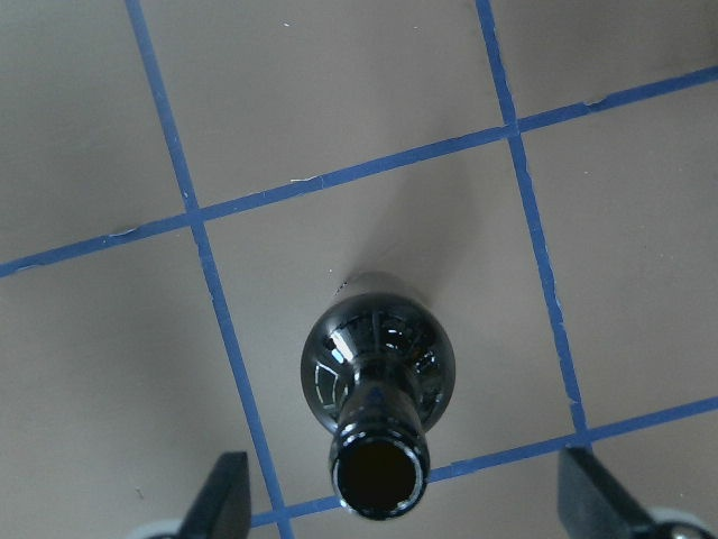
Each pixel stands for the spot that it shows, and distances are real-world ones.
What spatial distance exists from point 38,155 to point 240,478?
1.158 feet

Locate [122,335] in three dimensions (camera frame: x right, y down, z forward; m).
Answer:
(-0.185, 0.053, 0.395)

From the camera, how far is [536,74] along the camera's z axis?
1.223 feet

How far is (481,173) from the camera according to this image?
1.245 feet

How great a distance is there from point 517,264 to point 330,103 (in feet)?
0.595

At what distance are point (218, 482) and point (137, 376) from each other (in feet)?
1.005

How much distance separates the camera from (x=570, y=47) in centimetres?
37.1

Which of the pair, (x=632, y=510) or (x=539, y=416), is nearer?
(x=632, y=510)

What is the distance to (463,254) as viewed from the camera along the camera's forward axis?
1.264 feet

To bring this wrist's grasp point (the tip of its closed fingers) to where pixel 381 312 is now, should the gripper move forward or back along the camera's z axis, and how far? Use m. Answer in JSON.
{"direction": "forward", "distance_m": 0.072}

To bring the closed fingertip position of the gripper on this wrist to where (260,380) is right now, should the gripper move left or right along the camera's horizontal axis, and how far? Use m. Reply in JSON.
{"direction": "left", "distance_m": 0.091}

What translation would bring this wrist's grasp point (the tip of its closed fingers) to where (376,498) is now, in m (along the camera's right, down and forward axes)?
(-0.008, 0.003, -0.018)

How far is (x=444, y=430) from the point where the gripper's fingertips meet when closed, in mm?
252

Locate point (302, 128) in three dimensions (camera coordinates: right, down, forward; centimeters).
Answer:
(-4.6, -10.0, 37.9)

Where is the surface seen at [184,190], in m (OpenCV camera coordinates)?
(-0.134, -0.056, 0.384)

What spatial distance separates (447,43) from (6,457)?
46.3 centimetres

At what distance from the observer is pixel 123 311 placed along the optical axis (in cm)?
39.3

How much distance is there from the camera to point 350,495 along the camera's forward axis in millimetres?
143

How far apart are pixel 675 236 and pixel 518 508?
9.38 inches

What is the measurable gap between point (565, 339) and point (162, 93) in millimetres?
350

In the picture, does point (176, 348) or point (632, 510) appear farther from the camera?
point (176, 348)

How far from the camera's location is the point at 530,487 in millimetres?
401

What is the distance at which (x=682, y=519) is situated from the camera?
1.319ft

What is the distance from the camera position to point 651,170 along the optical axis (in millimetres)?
378
